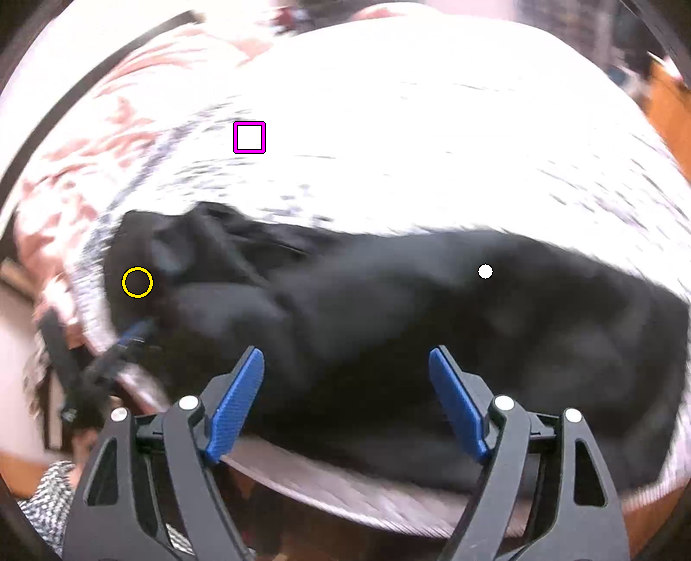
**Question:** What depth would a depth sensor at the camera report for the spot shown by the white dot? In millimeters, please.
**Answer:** 185 mm.

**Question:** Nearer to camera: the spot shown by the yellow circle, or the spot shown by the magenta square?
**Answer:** The spot shown by the yellow circle.

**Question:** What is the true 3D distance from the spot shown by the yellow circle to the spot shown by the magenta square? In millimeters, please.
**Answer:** 326 mm.

